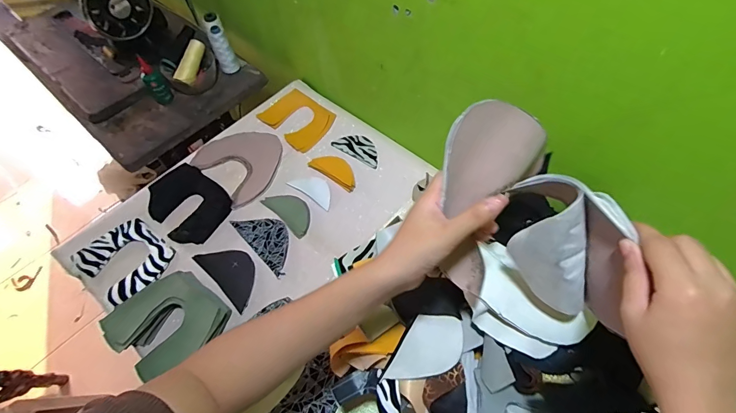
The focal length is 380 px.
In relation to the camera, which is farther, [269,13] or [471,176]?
[269,13]

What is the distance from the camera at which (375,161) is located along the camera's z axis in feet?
2.581

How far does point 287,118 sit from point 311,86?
12.8cm

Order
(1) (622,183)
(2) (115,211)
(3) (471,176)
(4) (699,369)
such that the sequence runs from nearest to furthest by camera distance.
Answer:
(4) (699,369), (3) (471,176), (1) (622,183), (2) (115,211)

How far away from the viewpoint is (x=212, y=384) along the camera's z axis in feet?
1.075

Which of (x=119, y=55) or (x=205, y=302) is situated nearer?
(x=205, y=302)

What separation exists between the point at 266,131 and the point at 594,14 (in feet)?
2.083

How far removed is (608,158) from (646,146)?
0.153 feet

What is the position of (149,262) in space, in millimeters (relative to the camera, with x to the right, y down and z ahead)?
(-394, 101, 684)

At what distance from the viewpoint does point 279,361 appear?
331 mm

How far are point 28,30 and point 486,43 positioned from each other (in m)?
1.251

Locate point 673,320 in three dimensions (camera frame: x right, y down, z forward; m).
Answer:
(0.195, 0.073, 0.240)

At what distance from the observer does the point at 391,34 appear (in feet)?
2.026

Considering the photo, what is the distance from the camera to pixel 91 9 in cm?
78.4

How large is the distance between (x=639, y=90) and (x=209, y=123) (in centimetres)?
83.3

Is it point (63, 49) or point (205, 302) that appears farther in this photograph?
point (63, 49)

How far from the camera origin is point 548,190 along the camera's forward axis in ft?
1.303

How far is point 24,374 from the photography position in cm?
104.0

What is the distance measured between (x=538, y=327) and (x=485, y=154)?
0.213 meters

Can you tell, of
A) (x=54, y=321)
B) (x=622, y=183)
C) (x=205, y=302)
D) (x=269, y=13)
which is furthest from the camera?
(x=54, y=321)

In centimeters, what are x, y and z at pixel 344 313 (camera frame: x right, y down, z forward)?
(-2.0, 9.2, 32.6)

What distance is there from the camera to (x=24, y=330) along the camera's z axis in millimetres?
1355

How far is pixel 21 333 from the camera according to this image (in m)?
1.349
